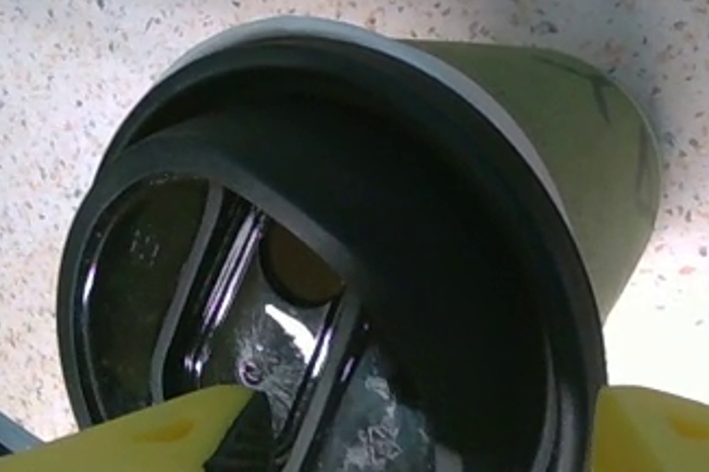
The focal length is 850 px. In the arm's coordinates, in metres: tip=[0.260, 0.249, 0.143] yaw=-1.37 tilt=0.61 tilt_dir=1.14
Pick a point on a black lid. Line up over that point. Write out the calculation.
Black lid: pixel (433, 379)
Going straight down, the gripper lands at: (474, 385)
Error right in the image ≈ -0.004 m
Error up in the image ≈ 0.001 m
Image right, in the arm's axes = (cos(yaw), sin(yaw)) = (cos(-1.37), sin(-1.37)) = (0.199, -0.980)
Image up, in the arm's axes = (-sin(yaw), cos(yaw)) = (0.980, 0.199)
Move = error right × image right + error up × image up = -0.004 × (0.199, -0.980) + 0.001 × (0.980, 0.199) = (0.000, 0.004) m
New position = tip + move = (0.260, 0.249) + (0.000, 0.004) = (0.260, 0.253) m
Distance to move = √(0.000² + 0.004²) = 0.004 m
Lined up to begin with (within 0.02 m)? 0.004 < 0.02, so yes
